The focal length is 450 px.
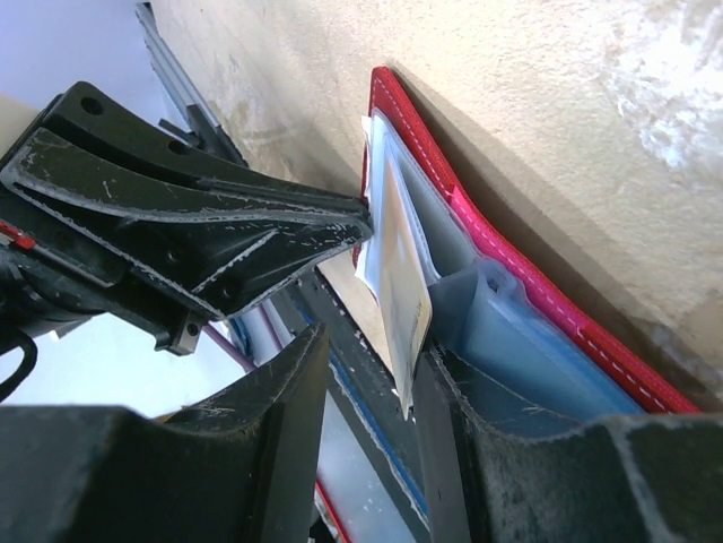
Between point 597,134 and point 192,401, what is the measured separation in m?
2.741

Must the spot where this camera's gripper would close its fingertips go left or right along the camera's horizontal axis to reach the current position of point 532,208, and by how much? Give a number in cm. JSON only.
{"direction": "right", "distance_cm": 4.2}

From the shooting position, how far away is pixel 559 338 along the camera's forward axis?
0.098 meters

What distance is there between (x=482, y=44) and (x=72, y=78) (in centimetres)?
59.2

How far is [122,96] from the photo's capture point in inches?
22.27

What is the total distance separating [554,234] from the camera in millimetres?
107

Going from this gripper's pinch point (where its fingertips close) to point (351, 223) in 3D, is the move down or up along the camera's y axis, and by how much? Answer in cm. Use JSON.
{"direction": "up", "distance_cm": 3.9}

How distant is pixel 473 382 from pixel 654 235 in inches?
1.80

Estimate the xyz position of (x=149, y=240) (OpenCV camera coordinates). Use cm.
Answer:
(-8.7, -1.5, 17.4)

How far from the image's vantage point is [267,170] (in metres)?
0.303

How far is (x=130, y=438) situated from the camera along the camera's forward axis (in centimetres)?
3.5

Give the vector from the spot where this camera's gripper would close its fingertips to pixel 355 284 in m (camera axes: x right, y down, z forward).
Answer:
(-0.007, -0.015, 0.087)

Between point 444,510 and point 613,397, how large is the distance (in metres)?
0.041

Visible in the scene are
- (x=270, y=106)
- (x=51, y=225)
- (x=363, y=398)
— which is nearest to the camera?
(x=51, y=225)

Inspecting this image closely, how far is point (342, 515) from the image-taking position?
1.673 feet

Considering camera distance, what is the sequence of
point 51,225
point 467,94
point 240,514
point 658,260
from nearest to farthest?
point 240,514 < point 658,260 < point 467,94 < point 51,225

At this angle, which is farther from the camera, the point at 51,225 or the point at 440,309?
the point at 51,225

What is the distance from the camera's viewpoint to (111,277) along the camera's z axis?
0.165 meters

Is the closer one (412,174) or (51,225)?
(412,174)

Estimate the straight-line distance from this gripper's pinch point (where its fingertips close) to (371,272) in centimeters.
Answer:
4.7

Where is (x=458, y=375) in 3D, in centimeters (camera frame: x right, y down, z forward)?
(1.9, 2.1, 9.6)

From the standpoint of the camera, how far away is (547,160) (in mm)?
101

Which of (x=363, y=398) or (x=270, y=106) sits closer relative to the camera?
(x=270, y=106)

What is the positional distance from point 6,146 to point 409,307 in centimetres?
14.7

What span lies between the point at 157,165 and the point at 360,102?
0.262 feet

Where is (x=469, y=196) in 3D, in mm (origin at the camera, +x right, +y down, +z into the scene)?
(29, -24, 130)

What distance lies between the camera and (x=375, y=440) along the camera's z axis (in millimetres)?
280
